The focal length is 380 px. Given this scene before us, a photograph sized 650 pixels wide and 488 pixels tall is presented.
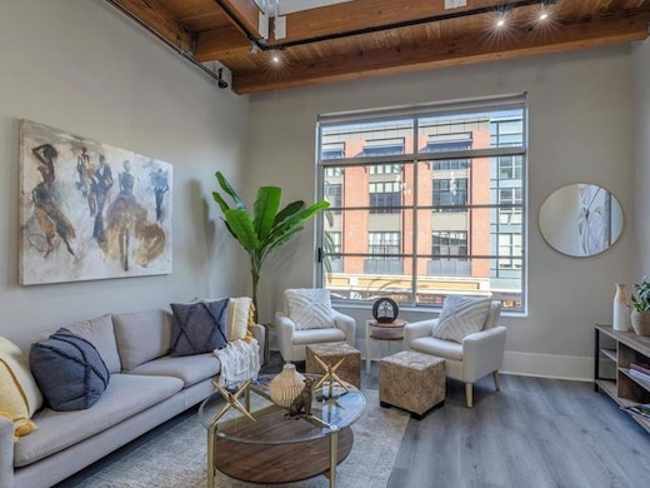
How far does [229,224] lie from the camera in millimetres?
4427

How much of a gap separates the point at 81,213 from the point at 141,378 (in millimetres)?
1399

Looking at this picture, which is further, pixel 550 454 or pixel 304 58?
pixel 304 58

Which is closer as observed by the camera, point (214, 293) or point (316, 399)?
point (316, 399)

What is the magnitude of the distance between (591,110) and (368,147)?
261 cm

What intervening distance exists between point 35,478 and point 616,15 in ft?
18.8

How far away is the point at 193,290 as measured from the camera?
4456 mm

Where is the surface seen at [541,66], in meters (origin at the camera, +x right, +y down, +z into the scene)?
(2.48, -2.02, 4.22)

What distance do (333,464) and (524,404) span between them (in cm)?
227

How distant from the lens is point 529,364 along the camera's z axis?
13.7 feet

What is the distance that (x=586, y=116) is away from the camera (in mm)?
4050

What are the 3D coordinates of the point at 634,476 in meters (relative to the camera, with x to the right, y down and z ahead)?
(1.96, 1.47, 2.29)

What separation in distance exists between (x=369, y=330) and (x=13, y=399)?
3.06m

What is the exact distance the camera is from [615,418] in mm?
3068

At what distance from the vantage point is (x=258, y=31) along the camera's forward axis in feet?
12.2

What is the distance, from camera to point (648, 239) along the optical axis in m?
3.56

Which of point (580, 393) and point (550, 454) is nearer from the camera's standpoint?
point (550, 454)

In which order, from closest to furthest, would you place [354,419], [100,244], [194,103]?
1. [354,419]
2. [100,244]
3. [194,103]

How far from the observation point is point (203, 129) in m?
4.62

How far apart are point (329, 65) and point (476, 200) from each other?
248cm

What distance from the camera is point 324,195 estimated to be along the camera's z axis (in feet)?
17.5

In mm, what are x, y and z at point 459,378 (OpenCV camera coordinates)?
(1232, 1229, 3387)

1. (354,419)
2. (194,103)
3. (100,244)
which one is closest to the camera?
(354,419)
